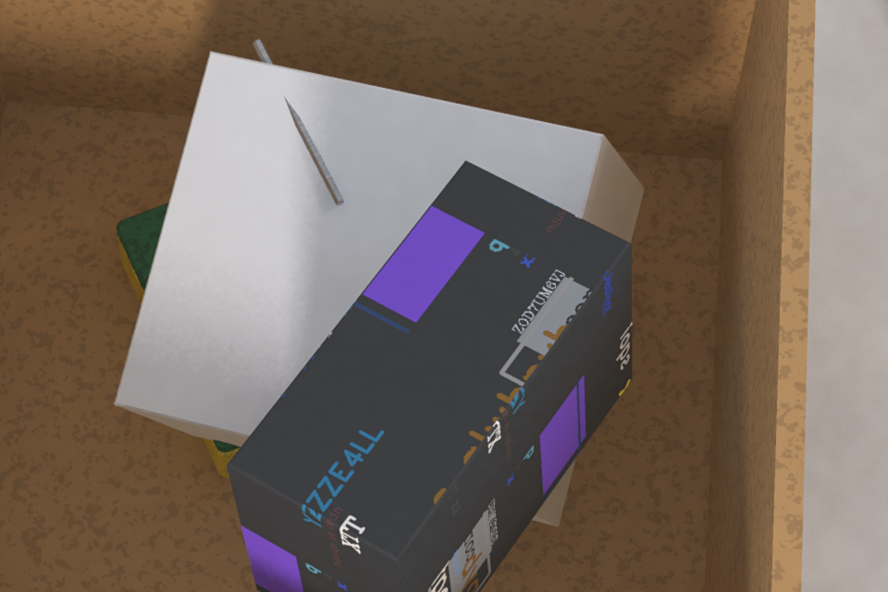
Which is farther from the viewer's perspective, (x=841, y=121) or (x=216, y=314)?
(x=841, y=121)

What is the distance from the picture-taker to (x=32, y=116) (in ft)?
3.701

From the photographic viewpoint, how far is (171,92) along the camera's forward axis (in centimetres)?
111.5

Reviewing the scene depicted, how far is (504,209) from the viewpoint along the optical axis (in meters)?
0.862

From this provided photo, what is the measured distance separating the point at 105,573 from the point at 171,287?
13.0 centimetres

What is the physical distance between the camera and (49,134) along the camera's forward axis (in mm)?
1124

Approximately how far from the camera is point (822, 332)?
1093 millimetres

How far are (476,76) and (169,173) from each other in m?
0.128

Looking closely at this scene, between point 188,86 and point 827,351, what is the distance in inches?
10.49

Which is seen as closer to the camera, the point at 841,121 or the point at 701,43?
the point at 701,43

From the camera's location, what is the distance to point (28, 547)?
40.94 inches

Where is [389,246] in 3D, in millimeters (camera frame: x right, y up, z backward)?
(-18, 16, -949)

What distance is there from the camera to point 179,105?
1.123 meters

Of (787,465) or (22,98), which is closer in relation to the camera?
(787,465)

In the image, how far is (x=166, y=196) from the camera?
1112 mm

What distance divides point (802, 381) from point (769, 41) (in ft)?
0.546

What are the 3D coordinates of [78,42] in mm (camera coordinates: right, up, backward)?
(-139, 97, -1089)
